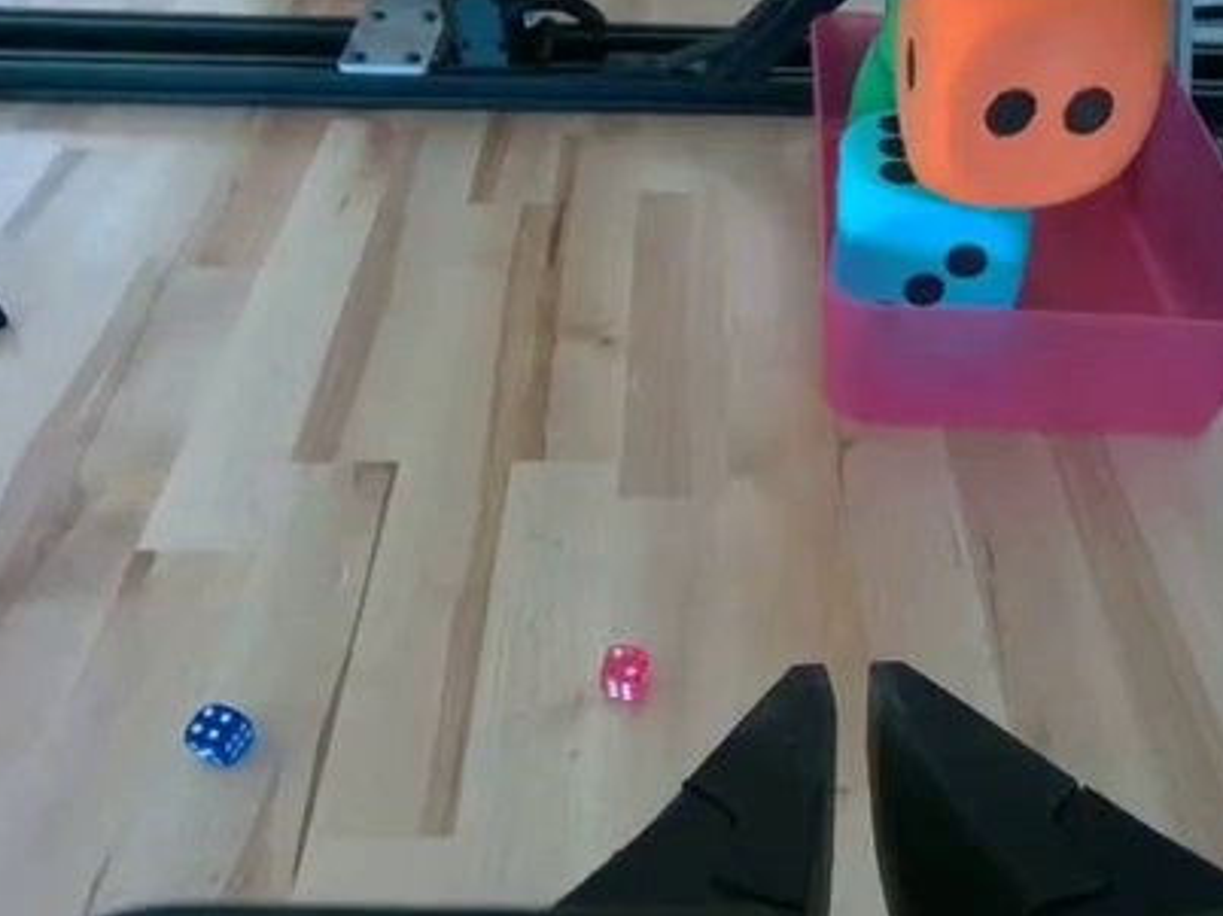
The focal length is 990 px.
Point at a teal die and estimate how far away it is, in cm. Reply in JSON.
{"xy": [926, 254], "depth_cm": 39.8}
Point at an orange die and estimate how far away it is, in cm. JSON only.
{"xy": [1035, 44], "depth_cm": 32.8}
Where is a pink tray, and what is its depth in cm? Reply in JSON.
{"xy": [1151, 321], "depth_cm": 36.9}
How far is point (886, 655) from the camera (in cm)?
34.6
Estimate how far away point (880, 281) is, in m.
0.41
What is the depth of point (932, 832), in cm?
8.0
